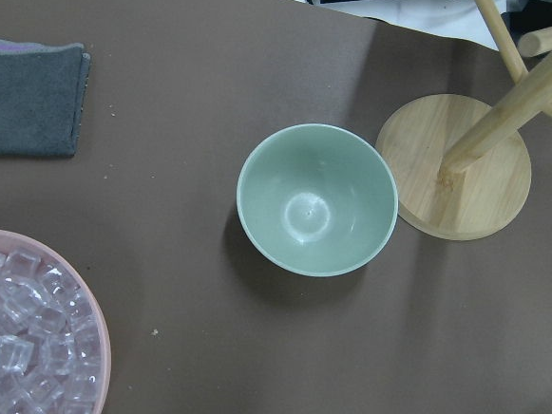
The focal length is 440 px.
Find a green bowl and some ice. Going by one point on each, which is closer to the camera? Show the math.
Green bowl: at (318, 194), depth ≈ 41.6 cm
Ice: at (10, 353), depth ≈ 33.3 cm
Compare the depths: 33.3 < 41.6
Closer: ice
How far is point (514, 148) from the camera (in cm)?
42.8
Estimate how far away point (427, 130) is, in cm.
43.4
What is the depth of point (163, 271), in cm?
40.4
